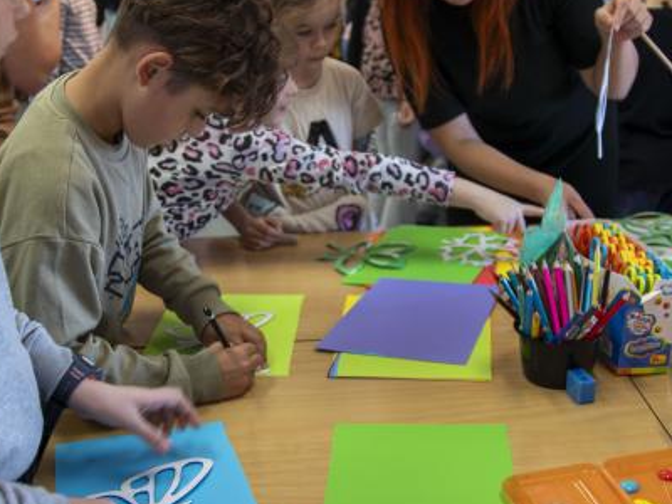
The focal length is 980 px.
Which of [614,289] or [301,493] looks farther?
[614,289]

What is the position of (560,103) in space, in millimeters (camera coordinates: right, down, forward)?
(431, -287, 1935)

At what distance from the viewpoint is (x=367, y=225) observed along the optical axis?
2093 mm

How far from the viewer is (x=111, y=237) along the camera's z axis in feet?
4.07

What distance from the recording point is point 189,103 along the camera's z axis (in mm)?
1205

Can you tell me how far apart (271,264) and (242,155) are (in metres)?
0.19

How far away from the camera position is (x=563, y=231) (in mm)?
1321

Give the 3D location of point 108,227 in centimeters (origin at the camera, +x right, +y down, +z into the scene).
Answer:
(-29, -3, 122)

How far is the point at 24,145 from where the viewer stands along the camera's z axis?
1167 mm

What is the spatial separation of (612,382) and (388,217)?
3.65ft

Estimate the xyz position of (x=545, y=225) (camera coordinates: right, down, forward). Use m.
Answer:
(0.28, -0.04, 1.35)

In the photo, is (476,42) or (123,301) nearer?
(123,301)

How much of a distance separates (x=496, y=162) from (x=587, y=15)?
1.04 ft

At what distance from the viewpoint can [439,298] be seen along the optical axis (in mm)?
1451

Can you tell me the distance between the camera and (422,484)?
1.02 m

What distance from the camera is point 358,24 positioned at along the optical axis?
295 cm

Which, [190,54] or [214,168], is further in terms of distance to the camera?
[214,168]

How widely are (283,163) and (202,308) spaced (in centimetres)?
37

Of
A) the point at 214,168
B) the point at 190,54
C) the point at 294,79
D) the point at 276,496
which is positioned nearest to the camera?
the point at 276,496

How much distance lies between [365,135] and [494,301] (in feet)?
2.88

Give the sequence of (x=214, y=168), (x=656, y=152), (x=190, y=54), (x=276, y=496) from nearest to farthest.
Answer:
(x=276, y=496) < (x=190, y=54) < (x=214, y=168) < (x=656, y=152)

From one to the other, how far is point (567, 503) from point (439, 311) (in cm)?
47

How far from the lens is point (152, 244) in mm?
1445
